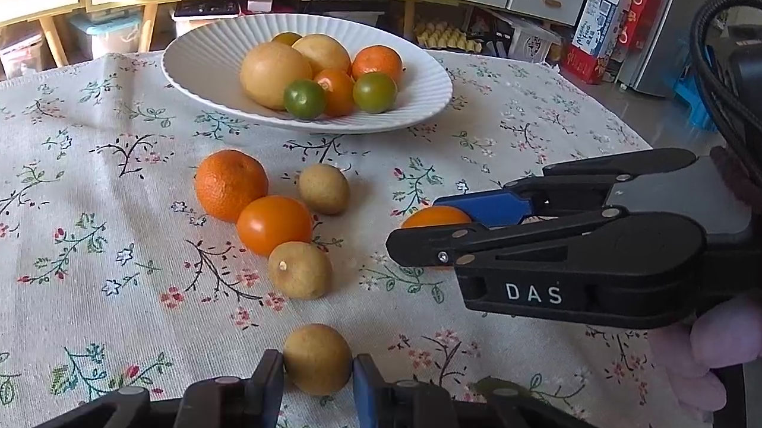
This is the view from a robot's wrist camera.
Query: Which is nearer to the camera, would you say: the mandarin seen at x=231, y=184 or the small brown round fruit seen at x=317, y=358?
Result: small brown round fruit
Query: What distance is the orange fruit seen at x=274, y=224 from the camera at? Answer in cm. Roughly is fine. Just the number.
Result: 20
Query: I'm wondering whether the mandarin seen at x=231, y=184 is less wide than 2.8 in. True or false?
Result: true
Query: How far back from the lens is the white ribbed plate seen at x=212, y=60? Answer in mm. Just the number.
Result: 307
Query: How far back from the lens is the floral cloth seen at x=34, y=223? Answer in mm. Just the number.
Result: 198
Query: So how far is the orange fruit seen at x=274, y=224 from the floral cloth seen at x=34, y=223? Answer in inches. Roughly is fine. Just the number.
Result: 5
